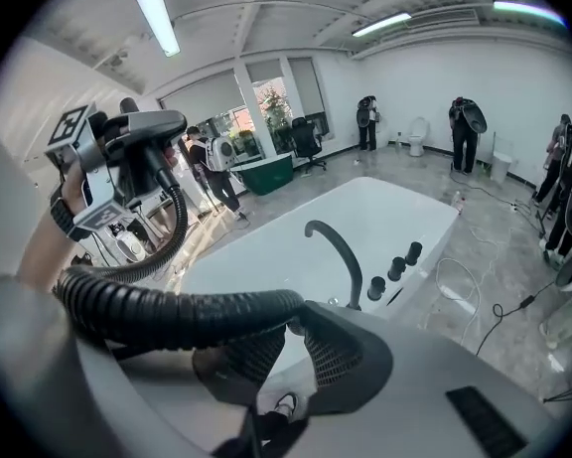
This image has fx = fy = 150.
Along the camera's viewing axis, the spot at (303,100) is 9.4ft out.
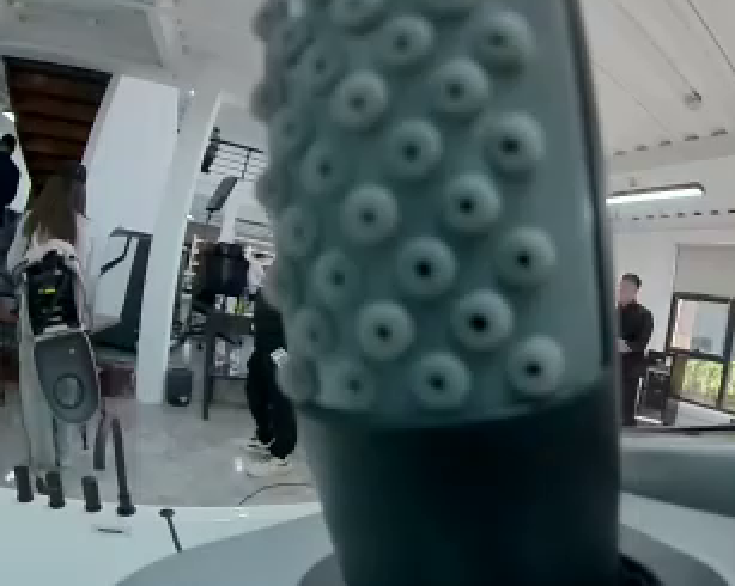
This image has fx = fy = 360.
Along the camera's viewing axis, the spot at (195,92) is 9.6ft out.
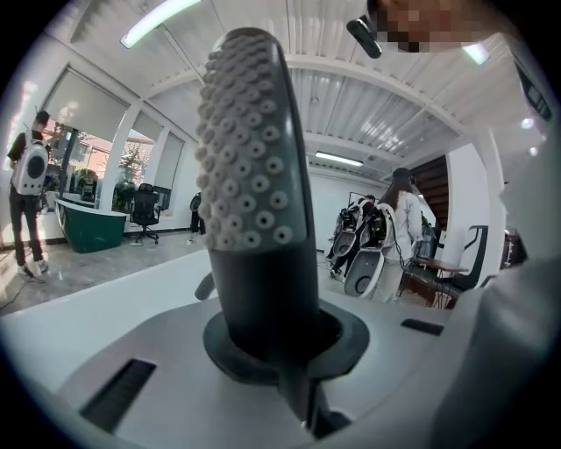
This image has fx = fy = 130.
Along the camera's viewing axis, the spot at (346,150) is 8.8ft out.
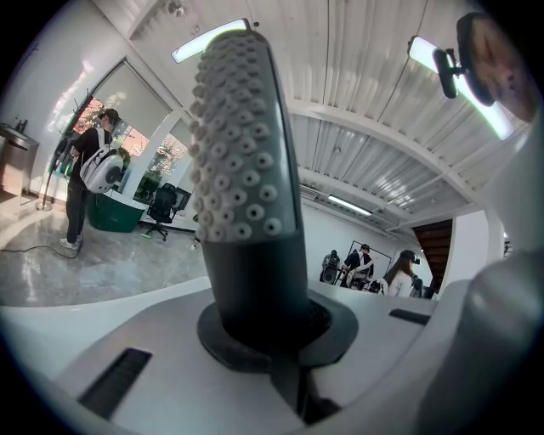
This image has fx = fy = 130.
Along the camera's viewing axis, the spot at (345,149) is 6.0ft out.
